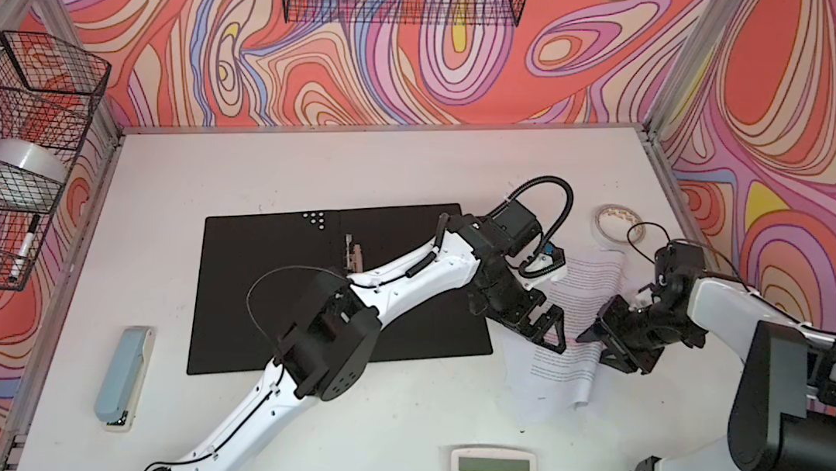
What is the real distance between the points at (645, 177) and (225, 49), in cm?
89.7
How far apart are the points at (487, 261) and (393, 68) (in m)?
0.566
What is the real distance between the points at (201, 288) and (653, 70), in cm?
100.3
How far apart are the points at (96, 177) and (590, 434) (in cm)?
104.6
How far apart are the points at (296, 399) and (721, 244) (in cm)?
87.7
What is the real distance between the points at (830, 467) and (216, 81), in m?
1.089
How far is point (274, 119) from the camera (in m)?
1.268
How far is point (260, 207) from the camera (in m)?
1.104
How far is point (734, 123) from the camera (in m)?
1.025
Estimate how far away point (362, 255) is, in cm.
102.0
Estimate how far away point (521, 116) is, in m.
1.276
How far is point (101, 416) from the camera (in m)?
0.800
